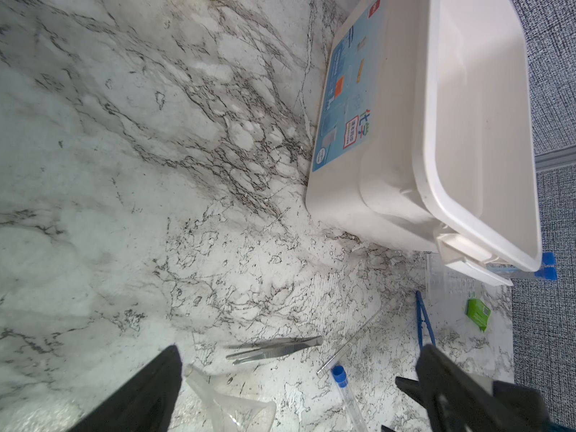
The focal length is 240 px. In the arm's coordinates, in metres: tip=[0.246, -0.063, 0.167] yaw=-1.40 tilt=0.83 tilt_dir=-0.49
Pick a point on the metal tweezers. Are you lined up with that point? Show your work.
Metal tweezers: at (284, 348)
Where the gripper would land, going straight down: (198, 304)
Error right in the picture ≈ 0.093 m
Error up in the picture ≈ -0.051 m
Picture right, in the arm's axes = (cos(yaw), sin(yaw)) = (cos(-1.40), sin(-1.40)) = (0.170, -0.985)
Picture up, in the arm's axes = (-sin(yaw), cos(yaw)) = (0.985, 0.170)
Move = error right · picture right + error up · picture up = 0.093 · (0.170, -0.985) + (-0.051) · (0.985, 0.170) = (-0.034, -0.100) m
Goal = tip + move = (0.246, -0.063) + (-0.034, -0.100) = (0.212, -0.163) m
Length of the move = √((-0.034)² + (-0.100)²) = 0.106 m
Lined up (within 0.02 m)? 0.106 ≥ 0.02, so no
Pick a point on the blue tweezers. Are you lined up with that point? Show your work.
Blue tweezers: at (419, 299)
Where the gripper would land, going straight down: (198, 304)
Error right in the picture ≈ 0.357 m
Error up in the picture ≈ -0.022 m (as if seen from straight overhead; perspective puts the point's pixel above the landing spot)
Picture right, in the arm's axes = (cos(yaw), sin(yaw)) = (cos(-1.40), sin(-1.40)) = (0.170, -0.985)
Picture up, in the arm's axes = (-sin(yaw), cos(yaw)) = (0.985, 0.170)
Move = error right · picture right + error up · picture up = 0.357 · (0.170, -0.985) + (-0.022) · (0.985, 0.170) = (0.039, -0.355) m
Goal = tip + move = (0.246, -0.063) + (0.039, -0.355) = (0.285, -0.418) m
Length of the move = √(0.039² + (-0.355)²) = 0.357 m
Lined up (within 0.02 m)? 0.357 ≥ 0.02, so no
